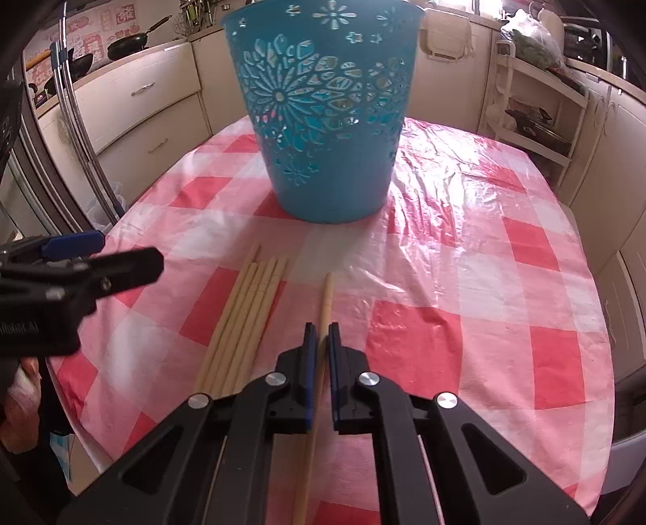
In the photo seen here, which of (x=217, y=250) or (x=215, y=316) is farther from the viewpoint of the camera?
(x=217, y=250)

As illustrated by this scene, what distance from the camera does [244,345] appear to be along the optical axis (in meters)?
0.13

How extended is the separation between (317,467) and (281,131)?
0.584 feet

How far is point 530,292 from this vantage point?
133 millimetres

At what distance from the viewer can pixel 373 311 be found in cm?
13.8

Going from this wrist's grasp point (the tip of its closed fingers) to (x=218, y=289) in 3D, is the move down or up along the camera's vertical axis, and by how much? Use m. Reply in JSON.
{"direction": "up", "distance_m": 0.024}

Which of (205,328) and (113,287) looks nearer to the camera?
(113,287)

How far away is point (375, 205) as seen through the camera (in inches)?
7.27

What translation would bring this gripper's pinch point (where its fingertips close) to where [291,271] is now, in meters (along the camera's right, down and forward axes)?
(-0.021, -0.036, 0.031)

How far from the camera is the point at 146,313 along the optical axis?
142 millimetres

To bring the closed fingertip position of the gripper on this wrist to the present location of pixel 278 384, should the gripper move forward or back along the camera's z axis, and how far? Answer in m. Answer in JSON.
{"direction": "back", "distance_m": 0.052}

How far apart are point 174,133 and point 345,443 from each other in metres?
1.48

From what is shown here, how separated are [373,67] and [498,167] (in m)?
0.25

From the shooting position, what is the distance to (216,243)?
0.594ft

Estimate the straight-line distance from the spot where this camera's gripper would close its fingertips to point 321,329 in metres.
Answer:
0.005

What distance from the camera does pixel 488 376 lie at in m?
0.10

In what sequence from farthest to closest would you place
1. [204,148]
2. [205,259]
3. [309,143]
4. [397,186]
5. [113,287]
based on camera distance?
[204,148] → [397,186] → [205,259] → [309,143] → [113,287]

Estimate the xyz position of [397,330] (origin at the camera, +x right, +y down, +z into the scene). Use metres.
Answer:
(0.041, 0.033, 0.129)

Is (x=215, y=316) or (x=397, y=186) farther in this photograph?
(x=397, y=186)

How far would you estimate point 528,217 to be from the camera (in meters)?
0.18

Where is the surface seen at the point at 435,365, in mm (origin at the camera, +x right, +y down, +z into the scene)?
(59, 50, 114)

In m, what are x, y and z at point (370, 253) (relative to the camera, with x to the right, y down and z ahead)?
(0.032, -0.011, 0.165)

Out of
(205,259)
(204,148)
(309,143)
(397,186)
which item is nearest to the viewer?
(309,143)

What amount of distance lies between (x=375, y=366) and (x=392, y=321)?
28mm

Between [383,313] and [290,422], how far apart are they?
86 mm

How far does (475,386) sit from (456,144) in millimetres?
307

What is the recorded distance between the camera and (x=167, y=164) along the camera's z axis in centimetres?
106.7
